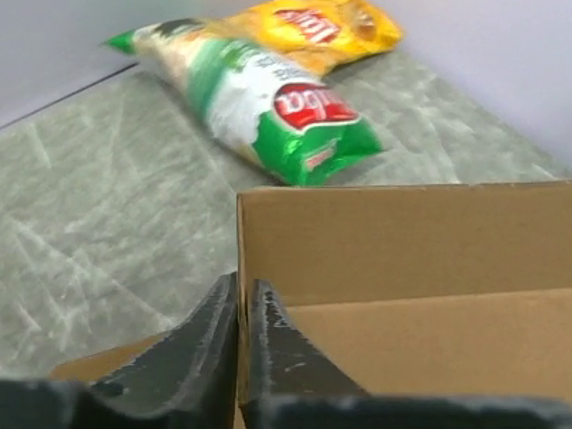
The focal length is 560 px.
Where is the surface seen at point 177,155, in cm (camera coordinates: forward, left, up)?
(56.7, 11.1, 6.1)

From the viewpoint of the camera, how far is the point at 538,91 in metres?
0.732

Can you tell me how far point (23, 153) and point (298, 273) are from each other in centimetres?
41.1

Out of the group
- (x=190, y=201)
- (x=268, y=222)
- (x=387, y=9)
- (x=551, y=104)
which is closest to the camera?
(x=268, y=222)

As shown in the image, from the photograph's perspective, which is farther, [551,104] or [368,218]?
[551,104]

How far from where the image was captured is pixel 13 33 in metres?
0.480

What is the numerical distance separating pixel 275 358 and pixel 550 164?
712 mm

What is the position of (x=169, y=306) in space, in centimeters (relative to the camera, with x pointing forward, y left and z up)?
(46.4, 9.9, -7.8)

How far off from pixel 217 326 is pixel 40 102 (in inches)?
20.62

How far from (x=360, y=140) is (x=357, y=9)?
0.275 m

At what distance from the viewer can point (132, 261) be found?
0.481 metres

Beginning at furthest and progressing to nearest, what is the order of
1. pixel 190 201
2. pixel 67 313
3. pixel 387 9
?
pixel 387 9, pixel 190 201, pixel 67 313

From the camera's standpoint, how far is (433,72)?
77.1 centimetres

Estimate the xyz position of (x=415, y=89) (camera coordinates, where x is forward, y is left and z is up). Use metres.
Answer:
(0.735, -0.170, 0.163)

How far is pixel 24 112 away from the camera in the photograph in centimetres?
54.7

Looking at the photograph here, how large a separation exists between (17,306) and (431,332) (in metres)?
0.347

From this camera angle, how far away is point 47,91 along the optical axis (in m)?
0.556

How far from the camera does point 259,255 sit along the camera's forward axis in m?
0.197

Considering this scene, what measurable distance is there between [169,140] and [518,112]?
47.3 cm

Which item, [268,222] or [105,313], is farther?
[105,313]

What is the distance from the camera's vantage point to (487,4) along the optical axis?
71.9 cm

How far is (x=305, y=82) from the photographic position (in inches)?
20.93

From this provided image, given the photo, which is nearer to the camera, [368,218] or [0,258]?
[368,218]
